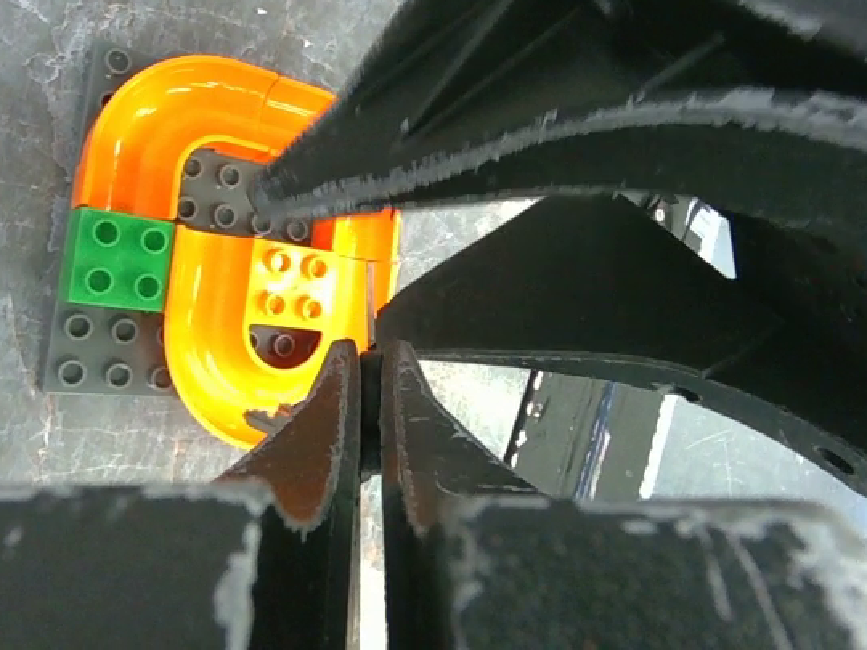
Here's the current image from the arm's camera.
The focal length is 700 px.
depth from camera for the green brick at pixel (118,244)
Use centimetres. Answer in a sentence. Looking through the camera, the green brick at pixel (118,244) is about 23.0 centimetres away.
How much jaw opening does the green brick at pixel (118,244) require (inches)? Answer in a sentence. For the green brick at pixel (118,244), the width is 1.3 inches.
